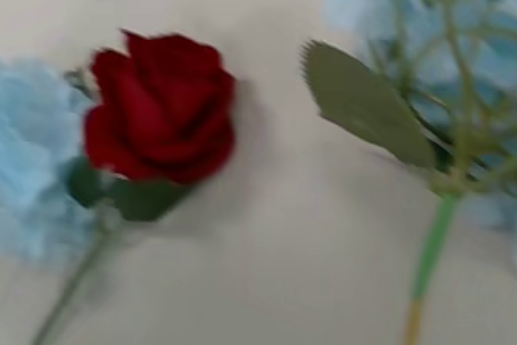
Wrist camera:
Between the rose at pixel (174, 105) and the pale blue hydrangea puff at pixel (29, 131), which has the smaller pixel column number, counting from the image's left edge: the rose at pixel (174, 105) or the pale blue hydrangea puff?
the pale blue hydrangea puff
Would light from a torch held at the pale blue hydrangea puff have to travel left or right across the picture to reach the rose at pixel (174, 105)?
right
